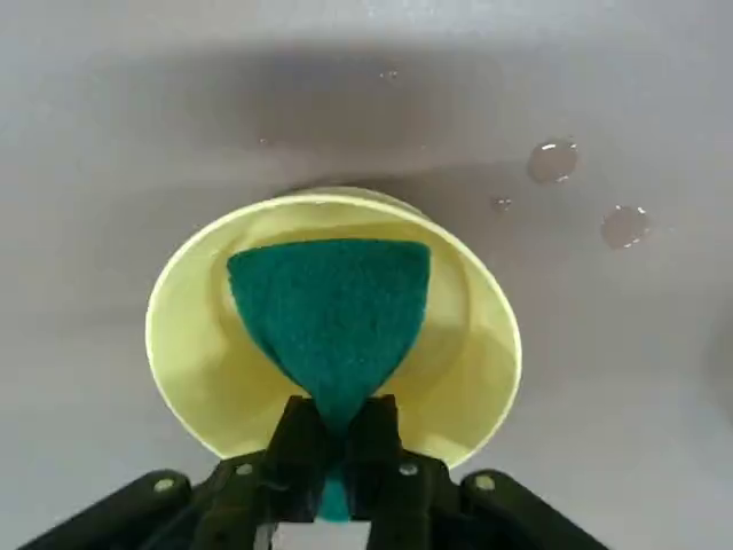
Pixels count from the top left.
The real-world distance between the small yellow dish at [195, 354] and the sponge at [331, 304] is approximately 6.1 centimeters.
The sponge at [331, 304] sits 13.1 centimeters from the camera.
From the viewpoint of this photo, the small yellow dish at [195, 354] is 15.8 centimeters away.
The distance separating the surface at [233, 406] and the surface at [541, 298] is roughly 12.8 centimeters.
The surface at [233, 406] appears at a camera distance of 16.6 centimeters.
